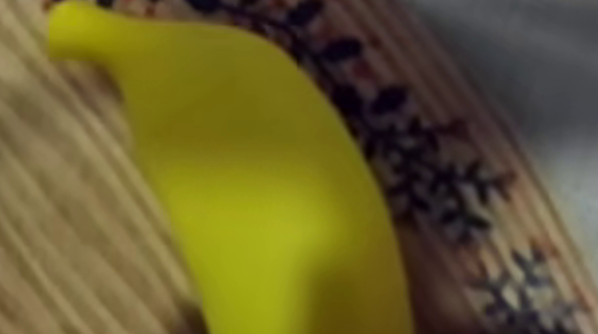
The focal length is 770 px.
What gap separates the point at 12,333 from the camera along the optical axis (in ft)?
0.538

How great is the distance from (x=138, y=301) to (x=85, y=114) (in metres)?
0.042

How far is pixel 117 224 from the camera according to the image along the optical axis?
6.29 inches

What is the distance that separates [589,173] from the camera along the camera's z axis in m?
0.148

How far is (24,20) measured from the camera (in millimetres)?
165

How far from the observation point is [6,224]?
166mm

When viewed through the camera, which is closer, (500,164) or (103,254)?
(500,164)

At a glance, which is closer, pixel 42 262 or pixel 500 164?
pixel 500 164

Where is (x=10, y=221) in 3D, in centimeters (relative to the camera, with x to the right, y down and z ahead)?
(-6.6, 1.1, 16.6)

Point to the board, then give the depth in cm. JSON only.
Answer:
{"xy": [61, 323], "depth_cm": 16.1}

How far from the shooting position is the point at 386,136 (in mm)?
143

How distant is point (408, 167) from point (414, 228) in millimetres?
11

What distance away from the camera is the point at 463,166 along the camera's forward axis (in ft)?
0.455

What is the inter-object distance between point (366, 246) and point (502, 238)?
0.032 meters

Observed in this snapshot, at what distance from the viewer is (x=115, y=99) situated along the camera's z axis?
0.159 metres

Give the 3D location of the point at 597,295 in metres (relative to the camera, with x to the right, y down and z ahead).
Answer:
(0.054, 0.023, 0.131)

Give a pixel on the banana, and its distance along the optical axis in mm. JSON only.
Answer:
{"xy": [278, 244], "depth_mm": 115}

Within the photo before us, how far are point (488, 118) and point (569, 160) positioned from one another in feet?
0.078
